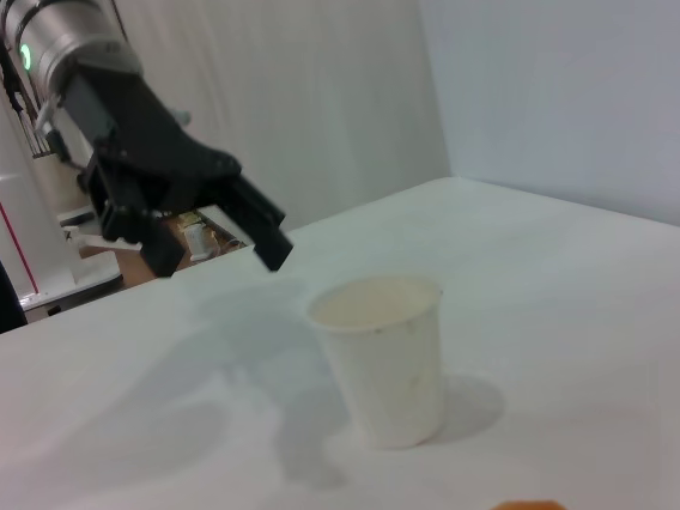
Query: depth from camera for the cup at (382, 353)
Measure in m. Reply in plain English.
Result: I'd say 0.373 m.
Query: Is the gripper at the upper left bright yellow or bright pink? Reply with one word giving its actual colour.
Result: Black.
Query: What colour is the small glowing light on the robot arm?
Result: The glowing light on the arm is green.
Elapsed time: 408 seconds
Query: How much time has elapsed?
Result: The elapsed time is 408 seconds.
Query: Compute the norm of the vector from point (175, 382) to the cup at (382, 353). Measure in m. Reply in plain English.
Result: About 0.238 m.
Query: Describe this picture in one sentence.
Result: A dark robot gripper reaches over a white table where a plain white cup stands, with pale panels behind it.
